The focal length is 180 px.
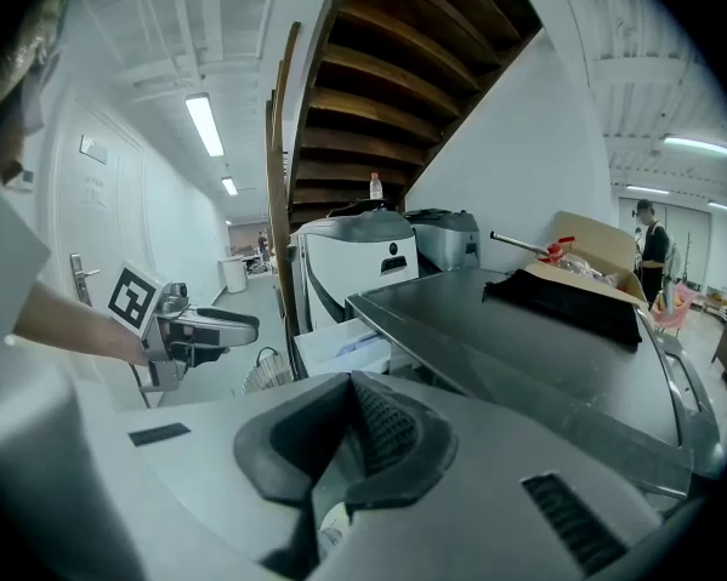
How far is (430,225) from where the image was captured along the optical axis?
1.101 meters

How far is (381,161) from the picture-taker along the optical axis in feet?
4.464

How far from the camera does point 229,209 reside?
3.617 meters

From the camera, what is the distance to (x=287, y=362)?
97.3 centimetres

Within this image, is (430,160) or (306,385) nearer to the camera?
(306,385)

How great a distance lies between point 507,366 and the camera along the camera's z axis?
17.7 cm

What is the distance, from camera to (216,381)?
121.6 cm

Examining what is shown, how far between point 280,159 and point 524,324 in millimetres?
1828

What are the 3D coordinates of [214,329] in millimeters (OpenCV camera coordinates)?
(-173, 47, 176)

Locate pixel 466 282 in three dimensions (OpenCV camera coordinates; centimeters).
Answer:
(29.8, -2.2, 49.4)

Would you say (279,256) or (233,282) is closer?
(279,256)

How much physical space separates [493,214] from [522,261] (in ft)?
1.356

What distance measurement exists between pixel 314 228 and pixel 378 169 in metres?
1.152

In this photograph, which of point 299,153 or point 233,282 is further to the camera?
point 233,282

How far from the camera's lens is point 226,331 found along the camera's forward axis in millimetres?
185

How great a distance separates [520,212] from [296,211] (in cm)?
183.4

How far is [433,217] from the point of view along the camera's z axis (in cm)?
107.6

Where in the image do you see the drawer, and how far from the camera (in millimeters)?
(344,343), 359 millimeters
